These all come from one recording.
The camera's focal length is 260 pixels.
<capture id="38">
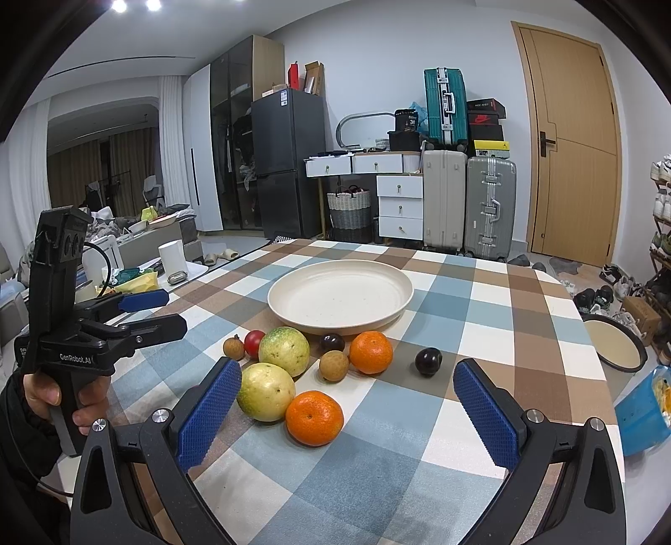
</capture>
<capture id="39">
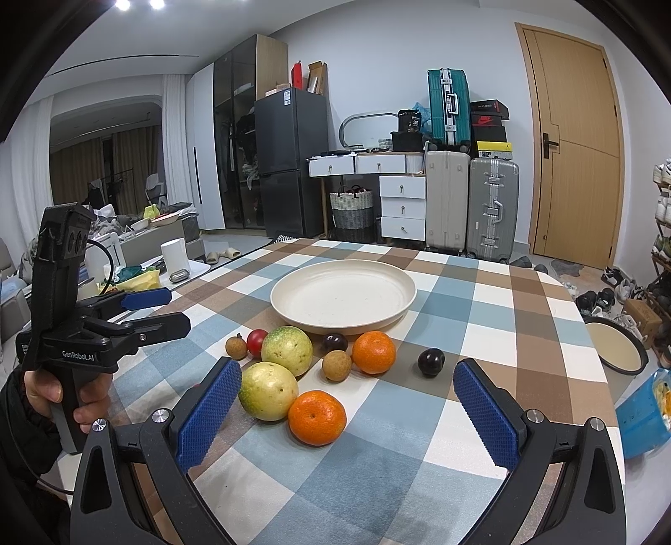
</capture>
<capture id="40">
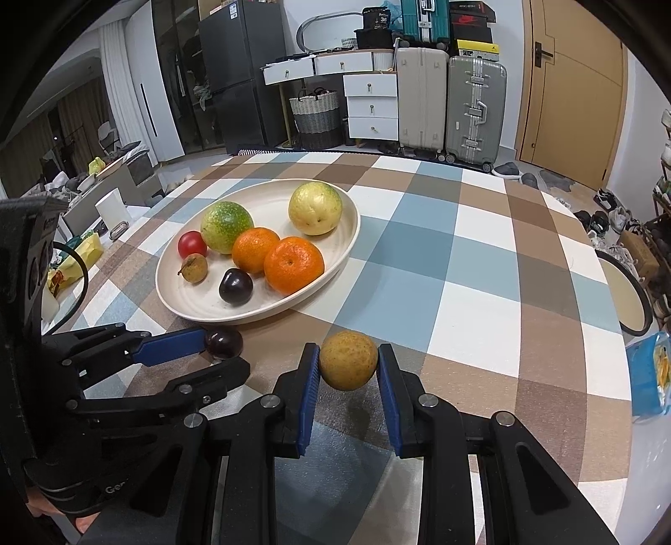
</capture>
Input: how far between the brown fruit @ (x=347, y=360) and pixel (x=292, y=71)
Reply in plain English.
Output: About 7.0 feet apart.
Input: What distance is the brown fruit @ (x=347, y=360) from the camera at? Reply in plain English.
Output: 0.4 feet, roughly.
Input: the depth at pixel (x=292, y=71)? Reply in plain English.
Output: I'd say 4.5 feet.
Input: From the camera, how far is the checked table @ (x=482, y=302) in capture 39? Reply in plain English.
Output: It's 1.2 feet away.
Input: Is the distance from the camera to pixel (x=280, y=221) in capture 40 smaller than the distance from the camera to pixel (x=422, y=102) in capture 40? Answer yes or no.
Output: yes
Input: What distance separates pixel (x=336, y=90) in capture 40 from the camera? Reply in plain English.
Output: About 5.2 feet.
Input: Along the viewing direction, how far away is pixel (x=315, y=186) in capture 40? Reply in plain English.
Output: Around 0.7 feet.
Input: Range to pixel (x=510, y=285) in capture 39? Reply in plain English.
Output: The camera is 1.3 feet from pixel (x=510, y=285) in capture 39.
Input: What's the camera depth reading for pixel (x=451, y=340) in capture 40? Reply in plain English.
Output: Somewhere near 0.5 feet.
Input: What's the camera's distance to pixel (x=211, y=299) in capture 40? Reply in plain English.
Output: Depth: 0.7 feet.
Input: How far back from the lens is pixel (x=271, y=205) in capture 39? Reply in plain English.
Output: Maybe 8.1 feet.
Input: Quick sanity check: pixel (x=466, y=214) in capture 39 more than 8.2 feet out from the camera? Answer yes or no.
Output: no
